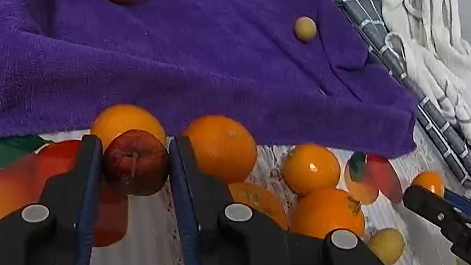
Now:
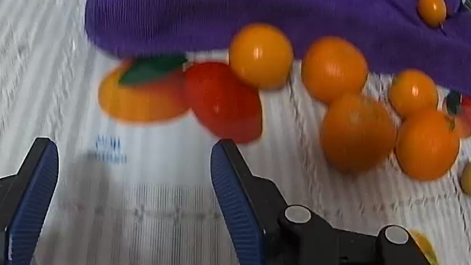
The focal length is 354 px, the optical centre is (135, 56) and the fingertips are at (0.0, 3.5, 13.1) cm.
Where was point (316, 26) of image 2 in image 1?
[197, 102]
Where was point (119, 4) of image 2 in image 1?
out of view
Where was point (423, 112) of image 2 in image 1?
[321, 191]
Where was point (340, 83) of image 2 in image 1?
[222, 169]
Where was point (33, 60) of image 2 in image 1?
out of view
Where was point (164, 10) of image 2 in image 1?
[13, 84]
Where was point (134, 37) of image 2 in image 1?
out of view
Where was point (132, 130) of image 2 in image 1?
out of view
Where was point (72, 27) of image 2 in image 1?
out of view
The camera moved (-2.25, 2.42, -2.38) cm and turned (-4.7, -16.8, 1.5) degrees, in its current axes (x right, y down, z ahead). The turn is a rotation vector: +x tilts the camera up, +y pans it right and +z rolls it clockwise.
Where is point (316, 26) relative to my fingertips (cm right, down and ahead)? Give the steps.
In image 1: (197, 102)
Lens distortion: too large to triangulate
Estimated depth ≈ 18.3 cm
Right of the camera ≈ 10.4 cm
Down from the camera ≈ -1.7 cm
From the fingertips = (right, down, depth) − fingertips = (10.4, -1.7, 18.3) − (0.0, 3.5, 13.1) = (10.4, -5.2, 5.2) cm
Between the fingers? no
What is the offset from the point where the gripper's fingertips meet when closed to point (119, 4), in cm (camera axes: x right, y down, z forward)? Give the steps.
In image 1: out of view, so can't triangulate
Estimated depth ≈ 17.3 cm
Right of the camera = (x − centre x) × depth ÷ focal length = (119 − 135) × 17.3 ÷ 354 = -0.8 cm
Down from the camera = (y − centre y) × depth ÷ focal length = (4 − 56) × 17.3 ÷ 354 = -2.5 cm
From the fingertips = (right, down, depth) − fingertips = (-0.8, -2.5, 17.3) − (0.0, 3.5, 13.1) = (-0.8, -6.0, 4.2) cm
Between the fingers? no
